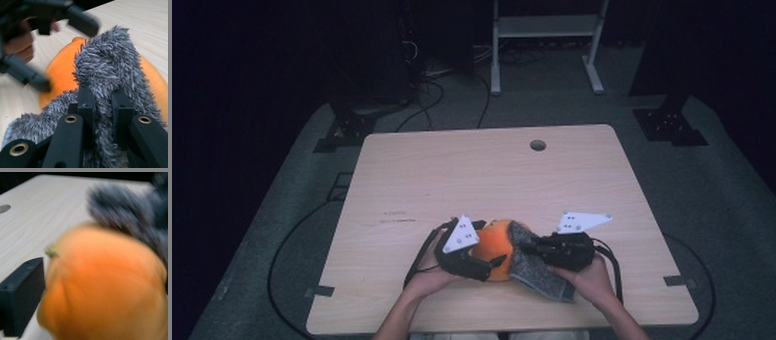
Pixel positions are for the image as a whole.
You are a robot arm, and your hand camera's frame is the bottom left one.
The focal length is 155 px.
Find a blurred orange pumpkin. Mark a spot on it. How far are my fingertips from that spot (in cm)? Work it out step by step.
Where the fingertips would meet: pixel (105, 265), depth ≈ 11.4 cm
Blurred orange pumpkin: pixel (105, 287), depth ≈ 9.9 cm
Forward = object depth − fingertip depth = 9.9 − 11.4 = -1.5 cm
Right of the fingertips ≈ -0.1 cm
Down from the fingertips ≈ 1.3 cm
Straight-line distance = √(forward² + right² + down²) = √((-1.5)² + (-0.1)² + 1.3²) = 2.0 cm
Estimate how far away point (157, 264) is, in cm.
9.3
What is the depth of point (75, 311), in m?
0.083
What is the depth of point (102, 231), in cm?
11.6
